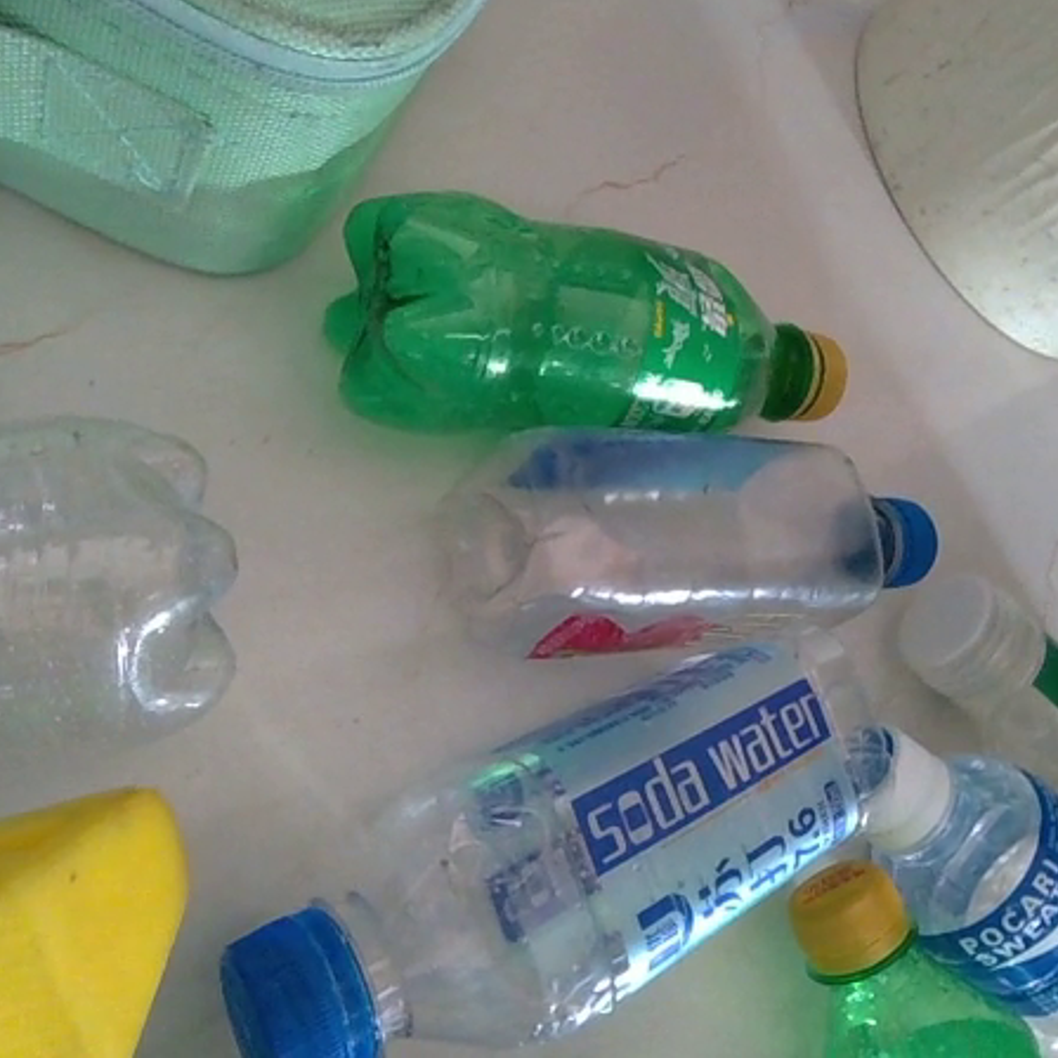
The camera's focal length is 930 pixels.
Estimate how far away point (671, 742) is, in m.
0.205
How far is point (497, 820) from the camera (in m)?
0.182
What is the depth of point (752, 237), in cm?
37.0
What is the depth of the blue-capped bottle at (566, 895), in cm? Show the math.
Actual size ≈ 5.4 cm
Endpoints: (494, 752), (618, 999)
Size in pixels = sqrt((618 - 494)^2 + (999 - 752)^2) = 276 px
Distance = focal length * actual size / size in pixels = 930 * 5.4 / 276 = 18.2 cm
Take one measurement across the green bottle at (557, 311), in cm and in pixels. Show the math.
Actual size ≈ 11.8 cm
Endpoints: (329, 311), (759, 311)
Size in pixels = 759 - 329 = 430 px
